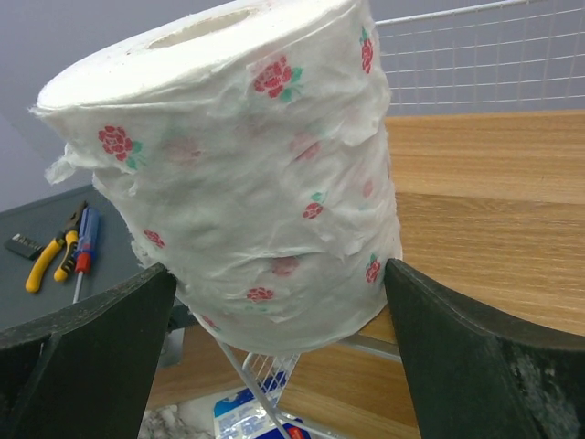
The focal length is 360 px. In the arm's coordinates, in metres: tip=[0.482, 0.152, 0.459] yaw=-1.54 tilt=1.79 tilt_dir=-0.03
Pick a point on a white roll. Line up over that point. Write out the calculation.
White roll: pixel (226, 125)
Where the gripper would land: (280, 268)
Gap right in the image ≈ 0.009 m (as if seen from straight overhead; perspective puts the point's pixel left of the landing spot)
Gap up in the image ≈ -0.025 m (as if seen from straight overhead; perspective puts the point's pixel above the landing spot)
Image right, in the arm's axes = (cos(yaw), sin(yaw)) = (cos(-1.54), sin(-1.54)) = (0.031, -1.000)
Image up, in the arm's axes = (-sin(yaw), cos(yaw)) = (1.000, 0.031)
Move = gap right * image right + gap up * image up = 0.009 * (0.031, -1.000) + (-0.025) * (1.000, 0.031) = (-0.025, -0.010) m
New position = tip + move = (0.482, 0.152) + (-0.025, -0.010) = (0.457, 0.142) m
Length of the move = sqrt((-0.025)^2 + (-0.010)^2) = 0.027 m
Already lined up (within 0.02 m)? 0.027 >= 0.02, so no
